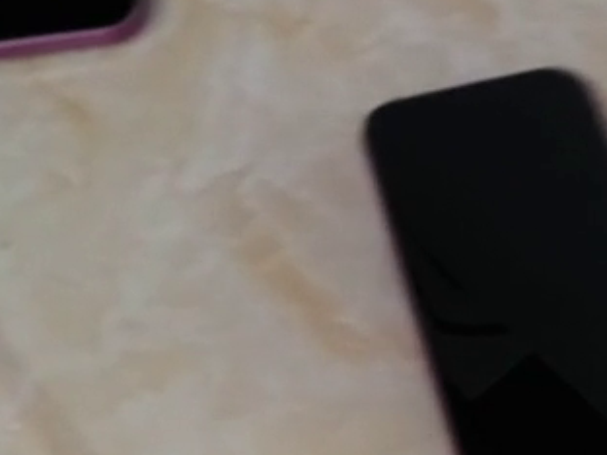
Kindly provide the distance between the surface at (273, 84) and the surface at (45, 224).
3.3 in
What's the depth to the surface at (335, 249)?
11.2 in
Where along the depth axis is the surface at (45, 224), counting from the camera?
11.7 in
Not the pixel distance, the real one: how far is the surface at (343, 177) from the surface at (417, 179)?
0.9 in
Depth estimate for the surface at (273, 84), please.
12.3 in
